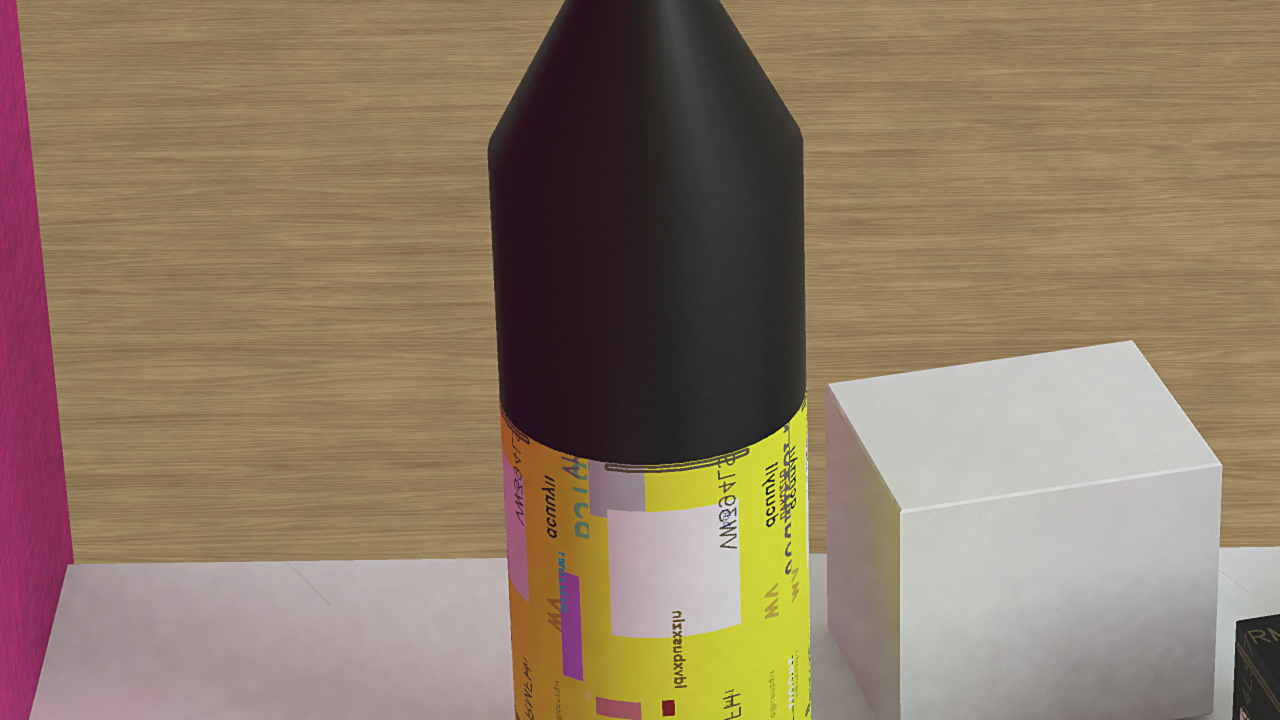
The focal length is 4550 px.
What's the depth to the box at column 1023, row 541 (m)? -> It's about 1.38 m away.
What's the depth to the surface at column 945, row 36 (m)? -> It's about 3.33 m away.
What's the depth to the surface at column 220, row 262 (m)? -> It's about 3.05 m away.
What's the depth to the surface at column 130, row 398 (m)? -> It's about 2.88 m away.
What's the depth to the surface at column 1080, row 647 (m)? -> It's about 1.40 m away.
